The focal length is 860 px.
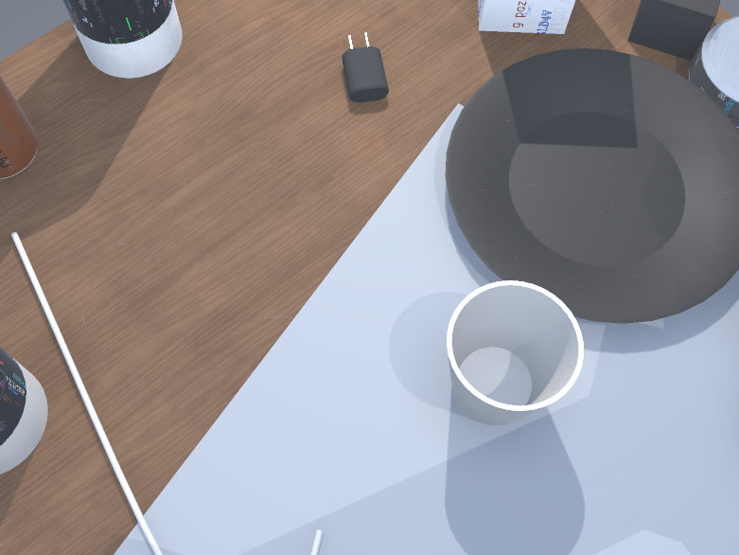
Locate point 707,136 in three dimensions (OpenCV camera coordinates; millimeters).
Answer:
(247, -103, 625)

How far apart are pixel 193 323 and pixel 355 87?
0.210 m

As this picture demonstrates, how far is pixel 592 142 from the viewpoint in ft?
2.072

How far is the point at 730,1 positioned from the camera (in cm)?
185.8

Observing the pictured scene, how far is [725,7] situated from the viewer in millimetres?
1852

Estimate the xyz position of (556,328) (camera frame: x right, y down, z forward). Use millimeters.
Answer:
(112, 30, 510)

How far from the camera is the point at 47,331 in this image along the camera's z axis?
57.2cm

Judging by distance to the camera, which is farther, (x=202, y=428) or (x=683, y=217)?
(x=683, y=217)

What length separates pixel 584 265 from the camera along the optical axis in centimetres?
59.1

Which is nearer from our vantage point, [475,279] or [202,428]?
[202,428]

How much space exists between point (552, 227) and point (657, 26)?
0.187 m

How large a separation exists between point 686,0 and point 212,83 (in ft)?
1.175

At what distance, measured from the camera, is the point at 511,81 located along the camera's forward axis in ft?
2.092

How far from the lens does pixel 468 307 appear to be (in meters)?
0.503

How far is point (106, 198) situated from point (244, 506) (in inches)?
9.54

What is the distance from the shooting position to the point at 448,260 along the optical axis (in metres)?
0.596

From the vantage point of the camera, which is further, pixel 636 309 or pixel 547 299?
pixel 636 309
